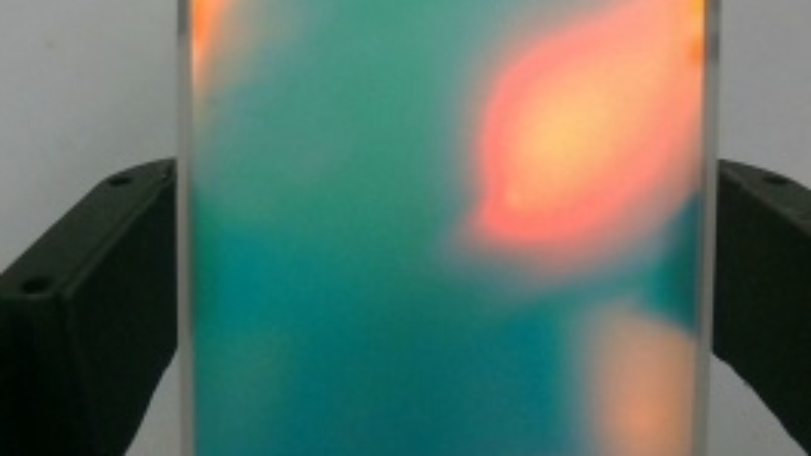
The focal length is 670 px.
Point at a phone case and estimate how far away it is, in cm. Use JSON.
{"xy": [448, 4], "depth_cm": 7.5}
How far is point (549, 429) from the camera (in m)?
0.080
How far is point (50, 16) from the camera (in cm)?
20.1
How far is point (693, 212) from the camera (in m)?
0.078
